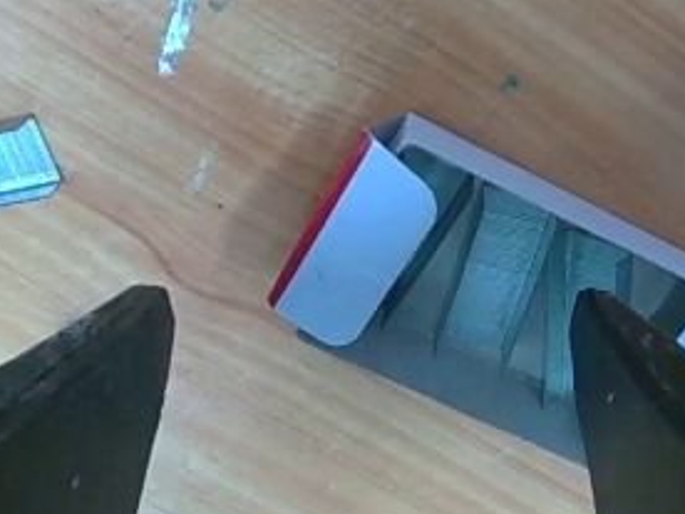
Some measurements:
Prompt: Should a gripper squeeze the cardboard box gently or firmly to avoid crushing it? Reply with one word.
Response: Gently

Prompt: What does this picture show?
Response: It shows an open cardboard box with thin grey-green pieces inside, lying on a wood-grain surface between two dark gripper fingers.

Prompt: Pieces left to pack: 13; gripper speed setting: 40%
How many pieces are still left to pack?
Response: 13 pieces

Prompt: Out of point (495, 463) and point (666, 130), which is closer in?
Response: point (666, 130)

Prompt: Between point (644, 252) and the opened red-and-white box at (547, 299), how far is it, in cm? Just the number.
Response: 1.7

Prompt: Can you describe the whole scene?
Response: An open box with a white end flap and a red edge lies at an angle on a wood-grain surface, with several thin grey-green pieces inside it. A small pale blue-green block sits at the left edge, and there are a few light marks and specks on the surface. Two dark gripper fingers reach in from the lower corners.

Prompt: How far does the camera sit from point (644, 252), in cm? Just the number.
Response: 15.3

